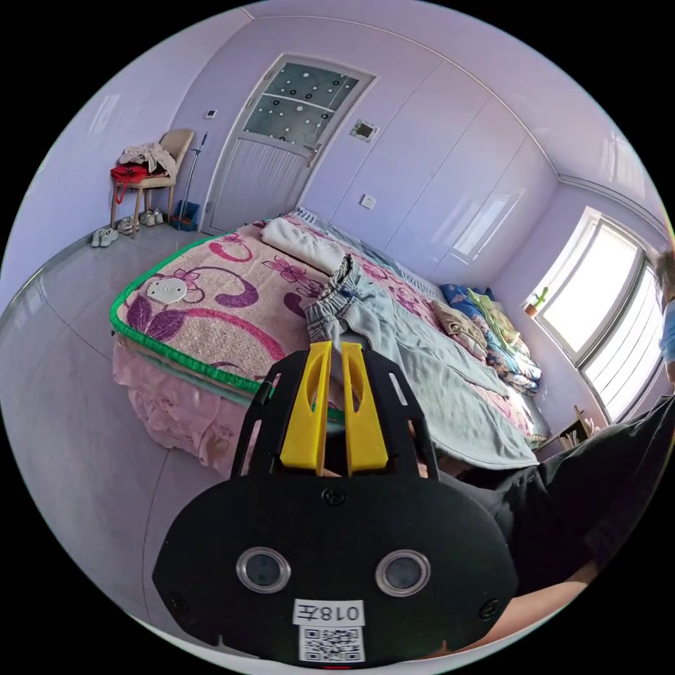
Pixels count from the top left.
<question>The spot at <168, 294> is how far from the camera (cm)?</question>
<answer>27.4 cm</answer>
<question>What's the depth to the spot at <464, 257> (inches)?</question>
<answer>76.4 in</answer>
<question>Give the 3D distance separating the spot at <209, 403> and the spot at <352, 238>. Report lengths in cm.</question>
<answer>176.4 cm</answer>
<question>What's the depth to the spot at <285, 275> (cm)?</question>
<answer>55.2 cm</answer>
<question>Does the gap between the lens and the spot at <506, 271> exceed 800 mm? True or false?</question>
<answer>True</answer>
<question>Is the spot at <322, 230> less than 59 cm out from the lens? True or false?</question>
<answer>False</answer>
